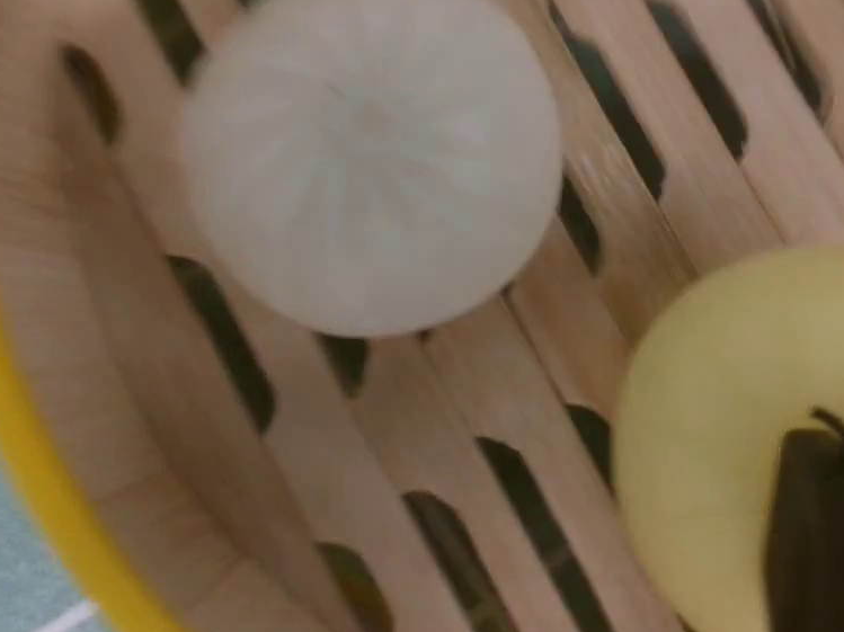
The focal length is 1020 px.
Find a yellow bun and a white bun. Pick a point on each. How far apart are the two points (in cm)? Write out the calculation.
Yellow bun: pixel (783, 341), depth ~ 12.4 cm
White bun: pixel (371, 145), depth ~ 12.6 cm
Gap in the image plane ~ 5.6 cm
Depth gap = 12.6 - 12.4 = 0.2 cm
Straight-line distance = sqrt(gap in the image plane**2 + depth gap**2) = sqrt(5.6**2 + 0.2**2) = 5.6 cm
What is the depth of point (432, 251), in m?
0.129
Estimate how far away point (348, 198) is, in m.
0.126
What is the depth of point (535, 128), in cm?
13.5
